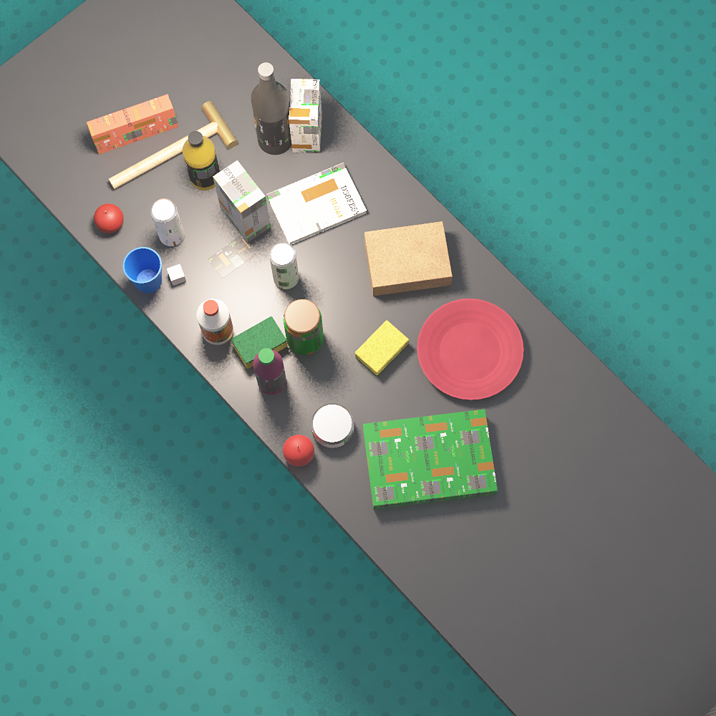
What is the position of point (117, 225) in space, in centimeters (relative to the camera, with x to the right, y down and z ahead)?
(-49.7, -27.5, 300.5)

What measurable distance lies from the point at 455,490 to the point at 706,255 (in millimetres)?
1193

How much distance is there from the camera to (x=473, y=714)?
3324mm

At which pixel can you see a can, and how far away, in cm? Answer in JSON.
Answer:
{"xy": [284, 265], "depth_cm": 287.5}

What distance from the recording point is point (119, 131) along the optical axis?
3.038 metres

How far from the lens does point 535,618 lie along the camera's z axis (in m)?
2.791

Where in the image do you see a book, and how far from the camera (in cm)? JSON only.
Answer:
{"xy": [429, 459], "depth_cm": 285.5}

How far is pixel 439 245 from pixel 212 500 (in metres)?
0.924

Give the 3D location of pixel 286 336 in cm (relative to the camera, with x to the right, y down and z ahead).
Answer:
(-14.5, -4.3, 292.7)

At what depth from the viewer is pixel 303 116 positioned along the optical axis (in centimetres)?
294.9

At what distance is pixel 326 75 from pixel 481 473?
1416mm

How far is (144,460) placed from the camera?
3511mm

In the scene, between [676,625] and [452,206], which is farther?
[452,206]

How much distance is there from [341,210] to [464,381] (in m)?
0.448

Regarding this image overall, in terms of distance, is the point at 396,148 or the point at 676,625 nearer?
the point at 676,625

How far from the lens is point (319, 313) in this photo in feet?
9.311

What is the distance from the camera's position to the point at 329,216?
9.947ft

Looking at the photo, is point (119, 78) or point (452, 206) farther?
point (452, 206)

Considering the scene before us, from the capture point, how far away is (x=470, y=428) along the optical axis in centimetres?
287.3
